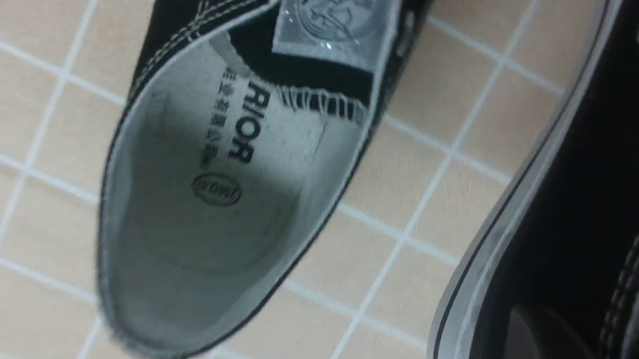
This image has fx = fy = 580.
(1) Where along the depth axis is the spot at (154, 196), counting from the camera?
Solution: About 0.195 m
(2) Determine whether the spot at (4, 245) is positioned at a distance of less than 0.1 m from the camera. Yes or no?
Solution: No
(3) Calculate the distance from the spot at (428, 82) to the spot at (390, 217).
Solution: About 0.056 m
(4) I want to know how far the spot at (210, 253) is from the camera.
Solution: About 0.209 m
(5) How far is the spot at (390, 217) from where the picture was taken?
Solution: About 0.236 m
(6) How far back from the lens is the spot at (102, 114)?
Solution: About 0.222 m
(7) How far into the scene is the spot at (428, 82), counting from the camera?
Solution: About 0.225 m
